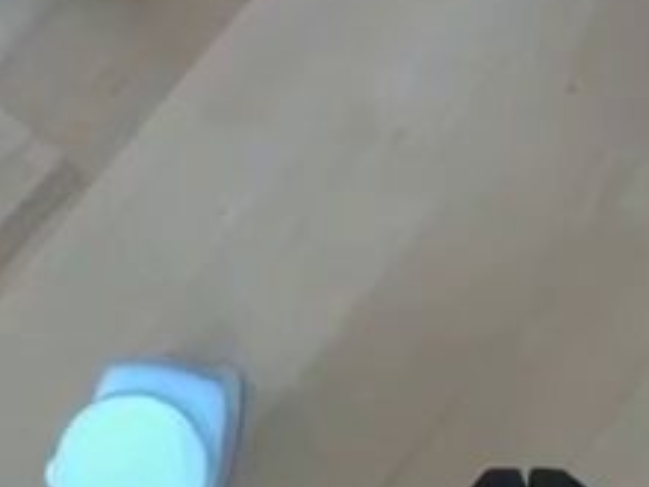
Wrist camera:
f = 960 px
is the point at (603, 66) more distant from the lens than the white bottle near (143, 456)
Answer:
yes
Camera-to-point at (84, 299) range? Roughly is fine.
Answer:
34 cm
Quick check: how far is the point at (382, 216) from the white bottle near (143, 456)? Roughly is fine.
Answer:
13 cm
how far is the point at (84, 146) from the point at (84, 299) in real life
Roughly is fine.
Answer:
5 cm
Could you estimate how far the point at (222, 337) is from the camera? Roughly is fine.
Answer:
34 cm
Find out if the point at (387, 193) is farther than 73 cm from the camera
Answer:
no
